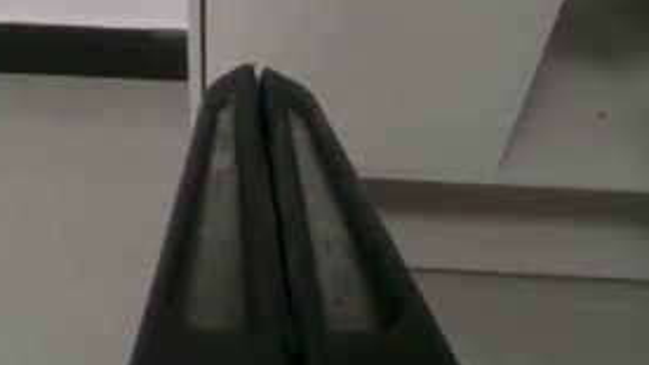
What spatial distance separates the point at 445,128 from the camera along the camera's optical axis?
64.2cm

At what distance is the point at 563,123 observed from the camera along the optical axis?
2.435 feet

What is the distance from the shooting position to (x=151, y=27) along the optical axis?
0.875m

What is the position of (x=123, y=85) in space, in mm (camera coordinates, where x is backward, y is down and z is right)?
(-910, -117, -245)

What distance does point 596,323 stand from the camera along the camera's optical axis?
794mm

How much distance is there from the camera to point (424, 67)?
1.940 feet

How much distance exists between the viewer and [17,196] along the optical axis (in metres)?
0.789

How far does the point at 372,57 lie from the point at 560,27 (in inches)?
13.12

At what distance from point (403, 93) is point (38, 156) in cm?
43.7

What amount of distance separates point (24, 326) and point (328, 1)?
1.362ft

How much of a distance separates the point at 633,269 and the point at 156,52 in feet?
1.817

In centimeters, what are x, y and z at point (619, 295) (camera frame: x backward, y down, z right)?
(-81.8, 10.8, 28.1)

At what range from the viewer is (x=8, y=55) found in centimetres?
88.2

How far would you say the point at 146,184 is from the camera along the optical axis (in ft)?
2.698

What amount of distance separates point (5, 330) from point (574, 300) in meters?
0.546

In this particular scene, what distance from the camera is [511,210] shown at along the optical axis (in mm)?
832

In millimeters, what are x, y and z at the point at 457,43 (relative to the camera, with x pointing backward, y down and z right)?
(-577, -101, 93)

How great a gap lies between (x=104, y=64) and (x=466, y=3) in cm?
50.3
